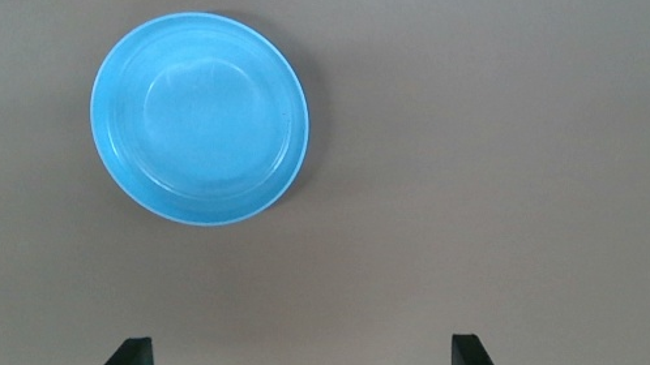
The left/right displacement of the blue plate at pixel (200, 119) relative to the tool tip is 0.114 m to the left.
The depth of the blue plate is 0.476 m.
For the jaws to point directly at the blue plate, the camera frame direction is up.
